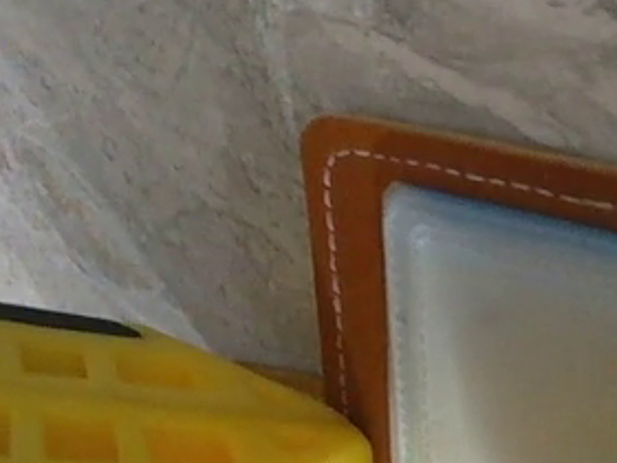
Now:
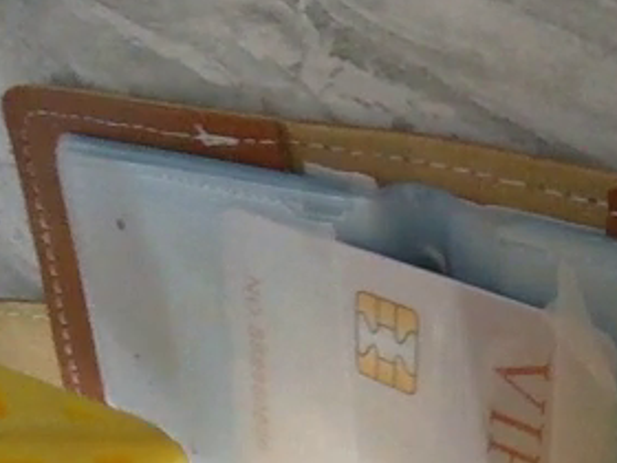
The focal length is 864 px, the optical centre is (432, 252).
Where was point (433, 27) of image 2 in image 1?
out of view
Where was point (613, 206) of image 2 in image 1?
out of view
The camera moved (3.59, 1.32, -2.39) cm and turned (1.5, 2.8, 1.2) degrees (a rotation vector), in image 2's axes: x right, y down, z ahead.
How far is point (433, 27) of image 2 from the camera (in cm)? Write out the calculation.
Match in image 1: out of view, so can't triangulate
Depth ≈ 9.4 cm
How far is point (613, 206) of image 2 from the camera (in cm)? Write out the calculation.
Match in image 1: out of view, so can't triangulate
Depth ≈ 8.5 cm
